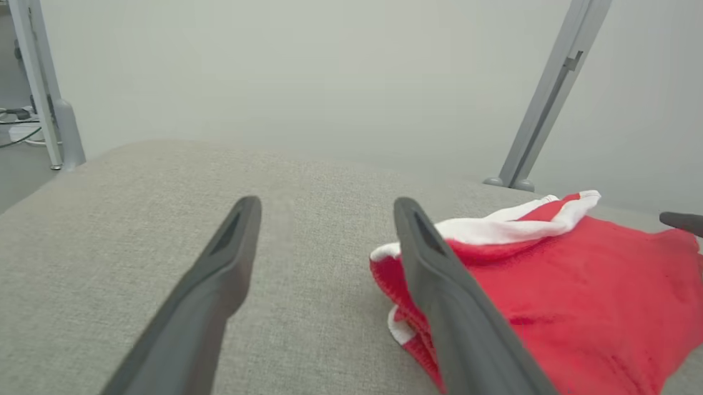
How far does the surface at column 271, row 261 lie from the point of view of this shot, in cm? Answer in JSON.
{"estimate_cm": 26.4}
Which of the surface at column 479, row 144 and the surface at column 330, row 206 is the camera farther from? Answer in JSON.
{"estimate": "surface at column 479, row 144"}
Work out how far the surface at column 28, row 344 is from the camera's viewpoint. Answer in cm. Answer in JSON.
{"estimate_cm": 18.8}
Please give distance of the surface at column 330, row 206 from the surface at column 28, row 344. Answer in cm. Answer in JSON.
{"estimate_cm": 23.4}
Please determine how far apart the surface at column 77, row 34 and the surface at column 271, row 261 are. Answer in cm. Answer in JSON.
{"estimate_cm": 73.9}
Quick one: depth of the surface at column 77, row 34, in cm? Answer in JSON.
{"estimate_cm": 66.1}
Estimate how far from the lens the surface at column 655, row 109 is. Answer in cm. Answer in JSON.
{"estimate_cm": 64.3}
Tell me how far into the scene the surface at column 335, row 113 sits, measured from the camera. Answer in cm. Answer in JSON.
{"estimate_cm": 69.5}
